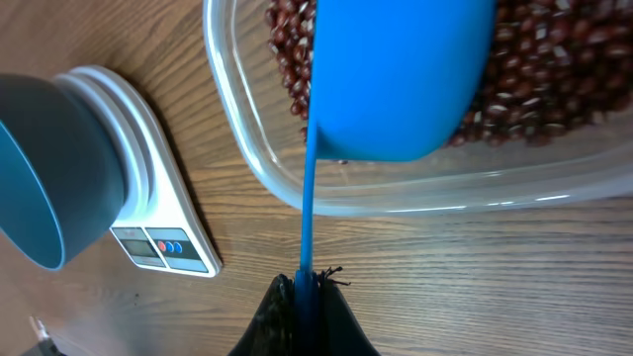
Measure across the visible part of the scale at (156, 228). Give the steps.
Real span ≈ 21.6 cm
Edges: (86, 66), (177, 272)
Span in the image = √((177 − 86)² + (272 − 66)²) = 225 px
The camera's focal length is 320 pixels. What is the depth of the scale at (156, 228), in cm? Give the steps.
Depth = focal length × real span / span in the image = 320 × 21.6 / 225 = 30.7 cm
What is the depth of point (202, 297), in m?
0.37
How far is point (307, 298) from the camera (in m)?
0.08
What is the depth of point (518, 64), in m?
0.12
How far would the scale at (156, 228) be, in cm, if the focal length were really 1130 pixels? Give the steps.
Depth = focal length × real span / span in the image = 1130 × 21.6 / 225 = 108.5 cm
